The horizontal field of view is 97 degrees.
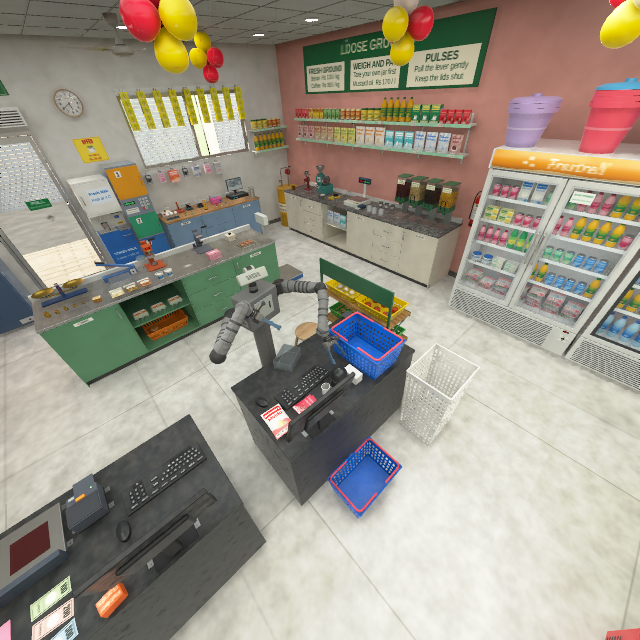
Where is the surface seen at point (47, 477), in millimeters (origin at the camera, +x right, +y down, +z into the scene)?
(-2331, 1347, 2387)

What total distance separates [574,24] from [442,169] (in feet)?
5.278

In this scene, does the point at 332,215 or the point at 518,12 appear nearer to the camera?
the point at 518,12

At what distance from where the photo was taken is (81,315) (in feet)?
8.958

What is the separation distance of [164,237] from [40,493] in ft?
12.625

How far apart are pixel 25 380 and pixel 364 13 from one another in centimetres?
581.9

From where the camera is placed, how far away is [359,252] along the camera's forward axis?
4981 mm

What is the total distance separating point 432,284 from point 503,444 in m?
2.517

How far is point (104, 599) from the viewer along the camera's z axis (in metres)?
1.167

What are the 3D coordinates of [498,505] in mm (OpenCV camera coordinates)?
(1331, 1383, 2080)

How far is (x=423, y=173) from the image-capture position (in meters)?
4.135

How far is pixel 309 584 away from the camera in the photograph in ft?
5.892

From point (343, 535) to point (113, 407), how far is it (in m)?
2.565

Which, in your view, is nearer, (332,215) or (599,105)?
(599,105)

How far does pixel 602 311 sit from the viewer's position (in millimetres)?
2632

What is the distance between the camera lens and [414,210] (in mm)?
4463

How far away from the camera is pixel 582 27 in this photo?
2497mm

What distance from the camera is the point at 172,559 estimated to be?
1291 millimetres

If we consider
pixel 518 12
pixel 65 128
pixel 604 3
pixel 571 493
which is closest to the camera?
pixel 571 493

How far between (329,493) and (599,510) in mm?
1964

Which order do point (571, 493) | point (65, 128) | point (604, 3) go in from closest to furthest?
point (571, 493) → point (604, 3) → point (65, 128)

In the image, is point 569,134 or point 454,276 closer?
point 569,134

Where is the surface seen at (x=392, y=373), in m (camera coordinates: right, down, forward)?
(0.560, 0.413, 2.156)
